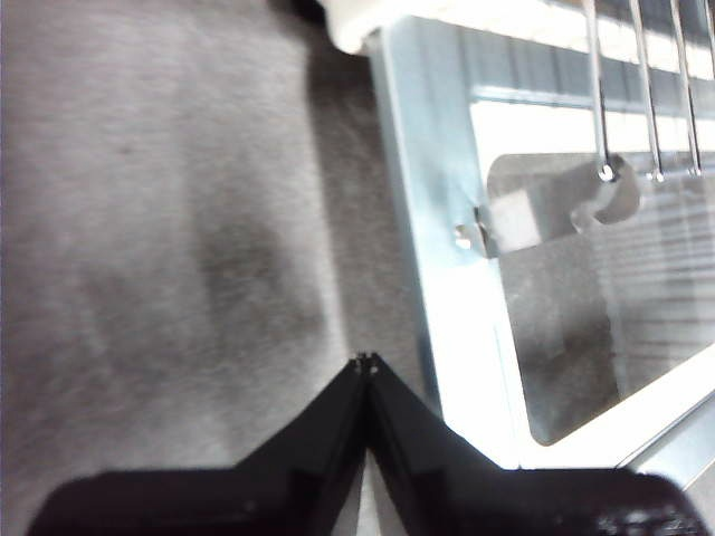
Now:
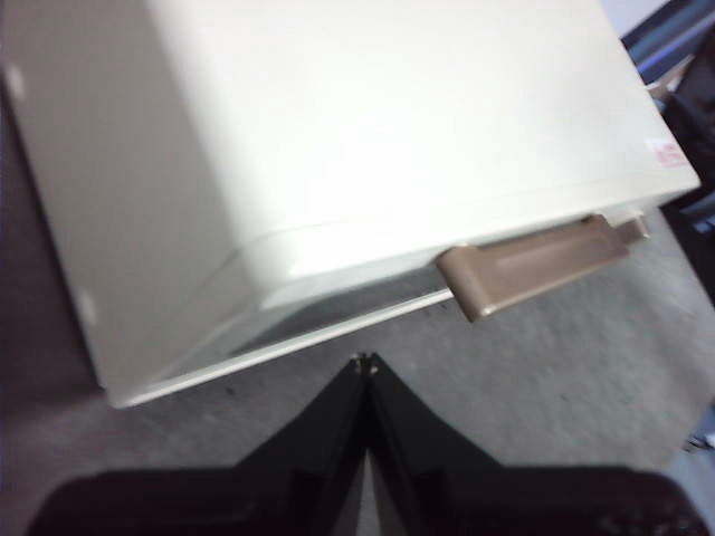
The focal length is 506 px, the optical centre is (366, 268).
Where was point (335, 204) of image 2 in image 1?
out of view
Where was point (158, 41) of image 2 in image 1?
out of view
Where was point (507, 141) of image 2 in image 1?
out of view
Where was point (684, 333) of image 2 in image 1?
out of view
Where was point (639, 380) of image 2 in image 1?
out of view
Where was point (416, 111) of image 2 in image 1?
out of view
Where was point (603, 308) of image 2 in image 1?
out of view
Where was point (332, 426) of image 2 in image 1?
on the gripper
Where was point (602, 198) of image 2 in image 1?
out of view
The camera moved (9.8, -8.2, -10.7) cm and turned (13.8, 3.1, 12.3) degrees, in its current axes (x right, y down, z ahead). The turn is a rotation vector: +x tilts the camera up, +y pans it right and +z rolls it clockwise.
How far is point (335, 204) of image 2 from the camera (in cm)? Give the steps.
Same point in image 1: out of view, so can't triangulate
Depth ≈ 14.0 cm
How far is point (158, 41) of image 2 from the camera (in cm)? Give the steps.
Same point in image 1: out of view, so can't triangulate
Depth ≈ 13.4 cm
